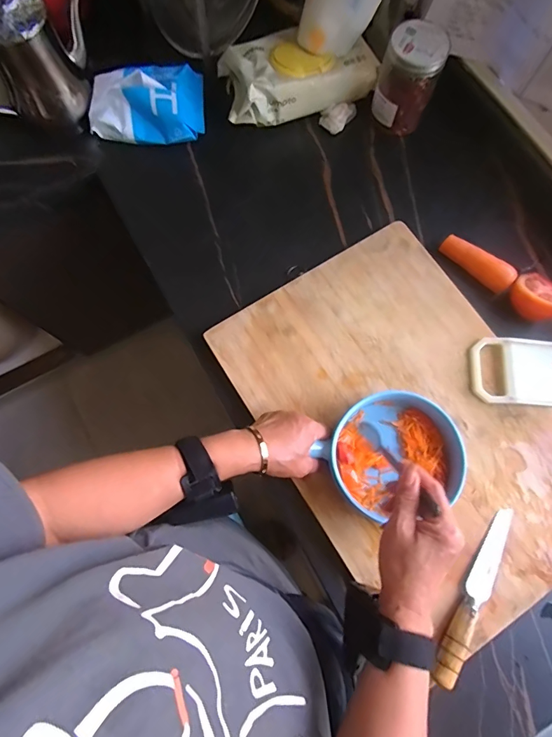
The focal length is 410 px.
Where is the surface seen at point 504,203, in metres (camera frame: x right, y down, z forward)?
(0.346, -0.250, 0.619)

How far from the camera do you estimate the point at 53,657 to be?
195mm

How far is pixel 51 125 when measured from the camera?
0.633 metres

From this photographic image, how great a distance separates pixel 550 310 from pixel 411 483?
0.341m

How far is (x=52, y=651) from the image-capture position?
19.9 cm

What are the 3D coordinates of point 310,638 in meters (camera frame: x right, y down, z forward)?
(0.033, 0.257, 0.391)

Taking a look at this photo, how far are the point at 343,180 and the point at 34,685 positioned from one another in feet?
2.172

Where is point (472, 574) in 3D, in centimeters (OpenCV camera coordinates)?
(23.0, 24.0, 47.8)

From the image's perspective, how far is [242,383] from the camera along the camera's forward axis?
21.27 inches

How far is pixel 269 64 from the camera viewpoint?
601mm

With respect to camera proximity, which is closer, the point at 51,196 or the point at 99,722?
the point at 99,722

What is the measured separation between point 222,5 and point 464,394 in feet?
2.186

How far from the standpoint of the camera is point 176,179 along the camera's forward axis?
64.2 cm

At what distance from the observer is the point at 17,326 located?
3.587 feet

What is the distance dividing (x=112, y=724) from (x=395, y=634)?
0.228 meters

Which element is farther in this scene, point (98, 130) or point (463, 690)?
point (98, 130)

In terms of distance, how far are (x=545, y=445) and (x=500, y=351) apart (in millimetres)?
132

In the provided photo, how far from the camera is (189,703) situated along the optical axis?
23.0 centimetres

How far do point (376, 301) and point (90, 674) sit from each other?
0.504m

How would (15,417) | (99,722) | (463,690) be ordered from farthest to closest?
(15,417) → (463,690) → (99,722)

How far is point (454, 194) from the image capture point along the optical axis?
643 mm

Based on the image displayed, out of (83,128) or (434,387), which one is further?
(83,128)

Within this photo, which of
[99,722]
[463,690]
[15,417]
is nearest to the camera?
[99,722]
